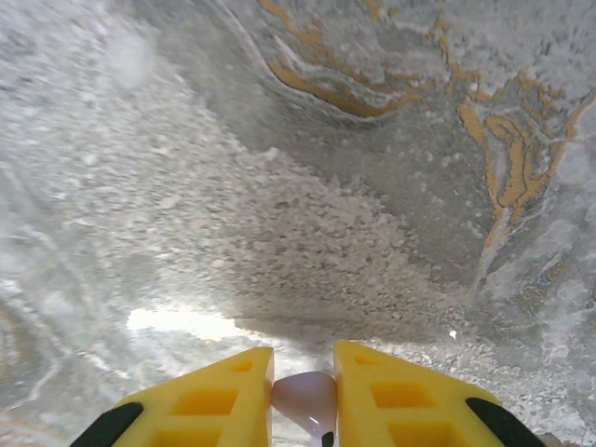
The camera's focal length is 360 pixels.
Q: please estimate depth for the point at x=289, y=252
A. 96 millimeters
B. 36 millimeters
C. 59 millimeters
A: A
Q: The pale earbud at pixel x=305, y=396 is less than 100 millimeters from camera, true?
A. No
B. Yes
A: B
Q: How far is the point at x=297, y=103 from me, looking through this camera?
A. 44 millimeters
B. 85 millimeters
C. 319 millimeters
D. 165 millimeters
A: B
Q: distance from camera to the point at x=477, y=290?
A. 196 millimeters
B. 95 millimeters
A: B
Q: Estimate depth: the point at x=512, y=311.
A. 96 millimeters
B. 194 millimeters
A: A
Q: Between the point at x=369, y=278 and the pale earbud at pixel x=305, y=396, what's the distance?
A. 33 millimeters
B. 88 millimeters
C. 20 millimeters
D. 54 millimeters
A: A
